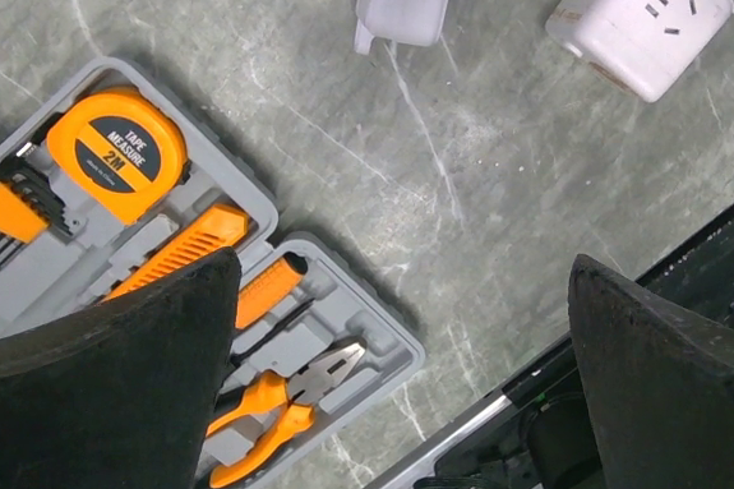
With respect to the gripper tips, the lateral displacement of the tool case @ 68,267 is 19.3cm left.
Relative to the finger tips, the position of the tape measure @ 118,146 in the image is higher.
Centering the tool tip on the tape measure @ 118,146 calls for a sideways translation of 14.8cm left.
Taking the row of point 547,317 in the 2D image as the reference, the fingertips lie above it.
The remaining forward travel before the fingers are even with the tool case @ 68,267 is 7.8cm.
